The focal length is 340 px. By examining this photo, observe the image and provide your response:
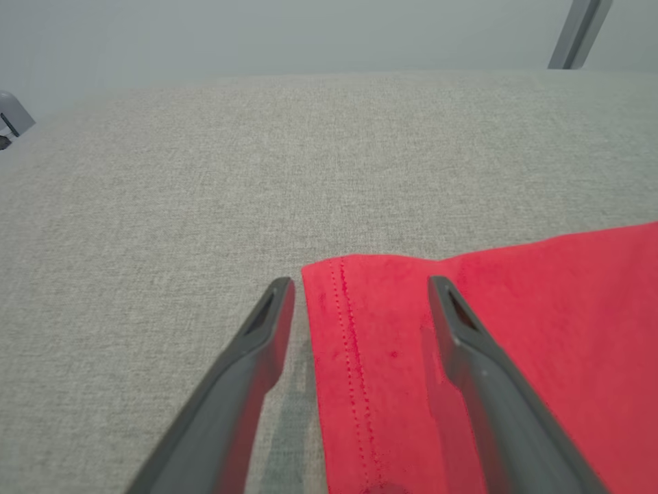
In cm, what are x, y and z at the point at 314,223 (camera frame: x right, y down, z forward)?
(-0.7, -1.2, 17.8)

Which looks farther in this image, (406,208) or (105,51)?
(105,51)

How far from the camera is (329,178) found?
7.86 inches

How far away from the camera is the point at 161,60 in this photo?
0.59m

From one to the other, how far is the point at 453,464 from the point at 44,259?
21.9 cm

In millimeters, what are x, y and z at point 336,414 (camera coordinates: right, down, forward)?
(3, 60, 117)

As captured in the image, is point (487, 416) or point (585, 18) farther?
point (585, 18)

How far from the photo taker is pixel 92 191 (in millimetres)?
223

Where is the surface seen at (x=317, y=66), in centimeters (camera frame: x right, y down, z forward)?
(-1.7, -29.5, 56.5)

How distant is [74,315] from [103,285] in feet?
0.06

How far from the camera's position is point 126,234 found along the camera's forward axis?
192 millimetres

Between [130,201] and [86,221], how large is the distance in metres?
0.03

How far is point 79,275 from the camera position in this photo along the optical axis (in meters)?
0.18

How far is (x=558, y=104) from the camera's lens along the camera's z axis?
0.764 ft

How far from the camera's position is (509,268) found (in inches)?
5.69

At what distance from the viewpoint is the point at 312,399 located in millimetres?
124

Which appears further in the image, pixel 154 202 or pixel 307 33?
pixel 307 33

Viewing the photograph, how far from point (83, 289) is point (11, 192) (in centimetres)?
12.9

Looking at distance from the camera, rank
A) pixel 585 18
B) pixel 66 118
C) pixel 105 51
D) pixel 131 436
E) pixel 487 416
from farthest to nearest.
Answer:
1. pixel 105 51
2. pixel 585 18
3. pixel 66 118
4. pixel 131 436
5. pixel 487 416

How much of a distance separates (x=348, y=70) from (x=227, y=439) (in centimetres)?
60.6

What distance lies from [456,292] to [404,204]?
0.312ft

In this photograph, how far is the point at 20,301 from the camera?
0.569 ft

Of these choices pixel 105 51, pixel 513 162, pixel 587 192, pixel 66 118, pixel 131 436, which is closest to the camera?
pixel 131 436
